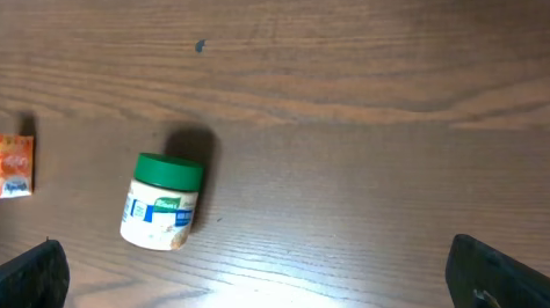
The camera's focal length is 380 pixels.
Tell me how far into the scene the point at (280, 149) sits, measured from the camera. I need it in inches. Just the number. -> 15.2
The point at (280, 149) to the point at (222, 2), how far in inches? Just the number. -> 6.9
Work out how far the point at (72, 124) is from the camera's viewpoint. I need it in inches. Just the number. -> 17.4
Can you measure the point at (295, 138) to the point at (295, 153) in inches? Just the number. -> 0.6
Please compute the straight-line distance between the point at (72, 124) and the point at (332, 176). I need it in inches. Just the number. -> 12.4
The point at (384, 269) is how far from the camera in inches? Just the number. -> 14.3
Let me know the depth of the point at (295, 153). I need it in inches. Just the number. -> 15.0
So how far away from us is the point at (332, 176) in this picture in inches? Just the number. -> 14.7
